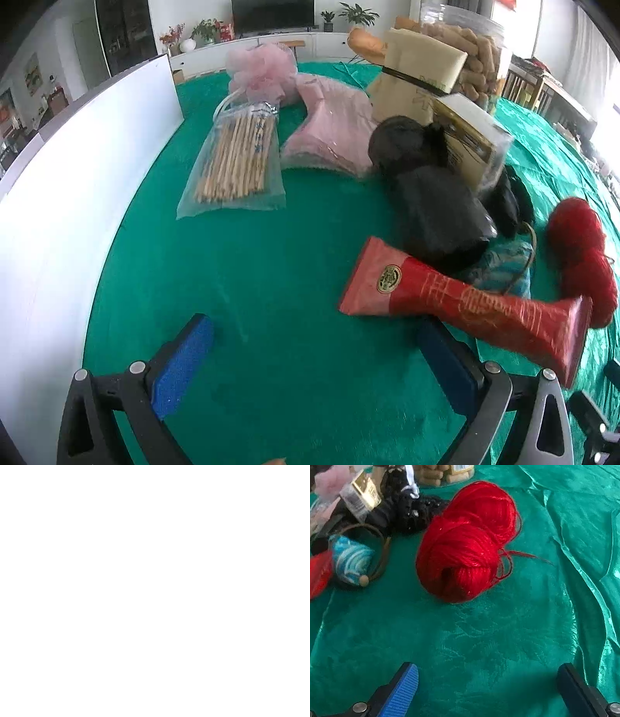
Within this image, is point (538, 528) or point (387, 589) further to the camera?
point (538, 528)

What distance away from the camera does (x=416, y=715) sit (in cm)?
9.7

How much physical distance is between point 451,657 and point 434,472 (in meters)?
0.260

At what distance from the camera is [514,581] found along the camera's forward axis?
0.150 meters

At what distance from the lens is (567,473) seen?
308mm

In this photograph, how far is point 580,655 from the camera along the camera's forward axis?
0.108m

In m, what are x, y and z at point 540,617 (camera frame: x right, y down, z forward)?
(0.049, 0.017, 0.129)

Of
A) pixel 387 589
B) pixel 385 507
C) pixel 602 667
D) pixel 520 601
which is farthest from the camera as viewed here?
pixel 385 507

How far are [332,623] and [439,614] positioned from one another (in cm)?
9.4

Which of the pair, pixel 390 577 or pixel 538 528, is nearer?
pixel 390 577

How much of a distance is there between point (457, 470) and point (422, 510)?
0.396 ft

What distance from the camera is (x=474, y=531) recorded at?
0.391 feet

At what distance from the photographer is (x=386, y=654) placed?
124 mm

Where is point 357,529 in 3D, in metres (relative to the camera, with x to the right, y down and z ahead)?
(-0.121, -0.071, 0.204)

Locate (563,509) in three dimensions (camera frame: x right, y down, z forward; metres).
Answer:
(0.116, -0.101, 0.216)

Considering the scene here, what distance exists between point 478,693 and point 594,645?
0.079 metres

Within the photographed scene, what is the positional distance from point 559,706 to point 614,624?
0.235ft

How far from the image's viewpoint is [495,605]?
138 millimetres

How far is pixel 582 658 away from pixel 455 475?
0.928 ft

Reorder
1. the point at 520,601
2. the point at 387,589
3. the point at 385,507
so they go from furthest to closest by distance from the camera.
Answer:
the point at 385,507, the point at 387,589, the point at 520,601

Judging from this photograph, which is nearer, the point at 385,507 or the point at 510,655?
the point at 510,655

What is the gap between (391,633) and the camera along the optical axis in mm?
133

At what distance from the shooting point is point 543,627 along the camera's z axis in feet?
0.405
